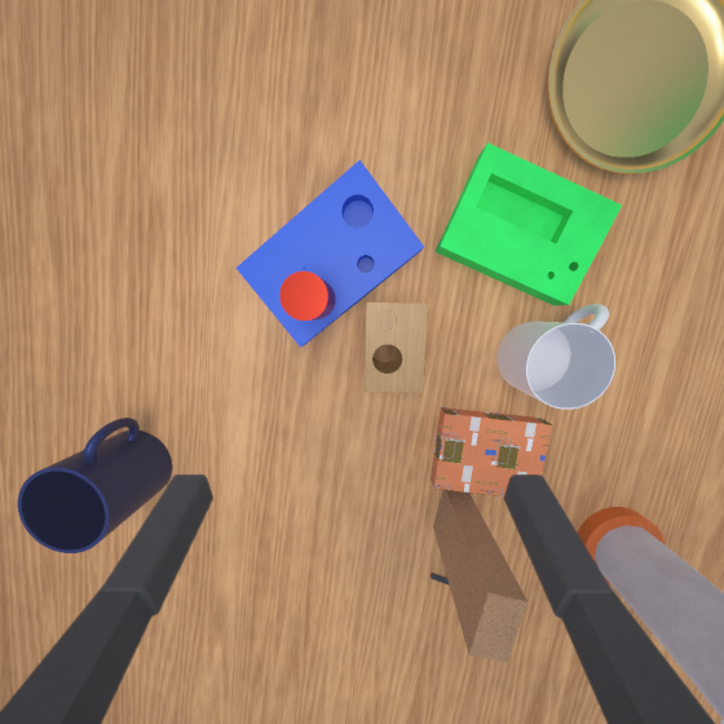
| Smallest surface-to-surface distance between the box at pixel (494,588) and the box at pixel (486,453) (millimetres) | 7 |
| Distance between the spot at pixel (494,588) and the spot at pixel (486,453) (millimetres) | 136 |
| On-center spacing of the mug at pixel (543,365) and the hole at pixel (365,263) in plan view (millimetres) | 208 |
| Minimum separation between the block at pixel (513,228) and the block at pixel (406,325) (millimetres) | 58 |
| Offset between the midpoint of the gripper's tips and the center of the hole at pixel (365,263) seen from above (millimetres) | 99 |
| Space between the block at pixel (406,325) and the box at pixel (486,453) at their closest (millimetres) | 45 |
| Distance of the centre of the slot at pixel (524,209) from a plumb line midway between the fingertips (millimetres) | 210 |
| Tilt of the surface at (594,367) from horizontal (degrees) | 90 |
